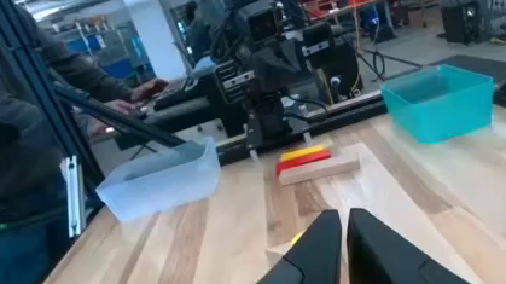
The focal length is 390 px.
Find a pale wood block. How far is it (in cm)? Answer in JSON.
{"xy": [343, 163], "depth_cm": 56.3}
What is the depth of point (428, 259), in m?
0.074
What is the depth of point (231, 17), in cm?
59.9
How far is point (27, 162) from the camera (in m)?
0.746
